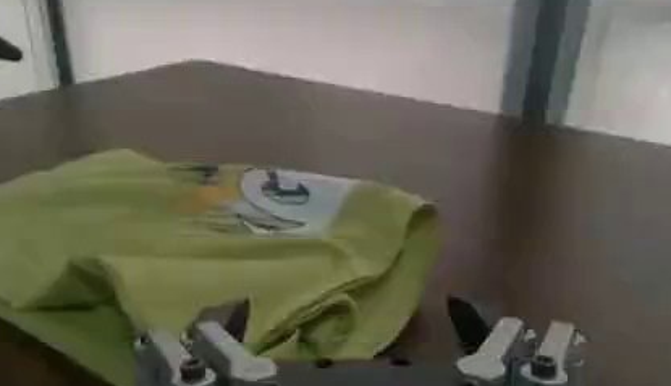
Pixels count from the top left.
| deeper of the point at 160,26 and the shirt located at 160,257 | the point at 160,26 |
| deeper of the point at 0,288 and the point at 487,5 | the point at 487,5 |
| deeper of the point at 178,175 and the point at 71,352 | the point at 178,175 |
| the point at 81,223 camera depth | 32 centimetres |
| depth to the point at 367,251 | 30 centimetres |
